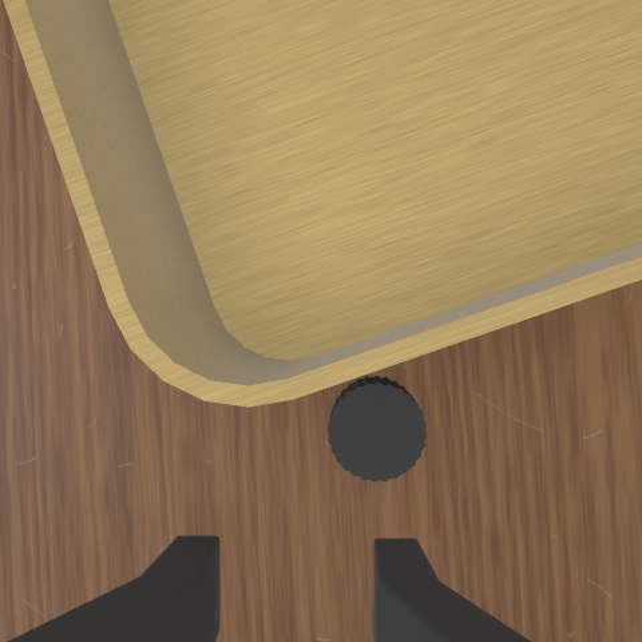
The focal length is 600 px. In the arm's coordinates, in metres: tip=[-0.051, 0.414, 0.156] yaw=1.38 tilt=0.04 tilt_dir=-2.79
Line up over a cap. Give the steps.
Cap: at (376, 430)
Spot straight below the gripper: (314, 505)
Error right in the picture ≈ 0.019 m
Error up in the picture ≈ 0.028 m
Picture right, in the arm's axes = (cos(yaw), sin(yaw)) = (cos(1.38), sin(1.38)) = (0.190, 0.982)
Picture up, in the arm's axes = (-sin(yaw), cos(yaw)) = (-0.982, 0.190)
Move = error right × picture right + error up × picture up = 0.019 × (0.190, 0.982) + 0.028 × (-0.982, 0.190) = (-0.024, 0.024) m
New position = tip + move = (-0.051, 0.414) + (-0.024, 0.024) = (-0.075, 0.438) m
Length of the move = √((-0.024)² + 0.024²) = 0.034 m
Lined up before moving (within 0.02 m)? 0.034 ≥ 0.02, so no
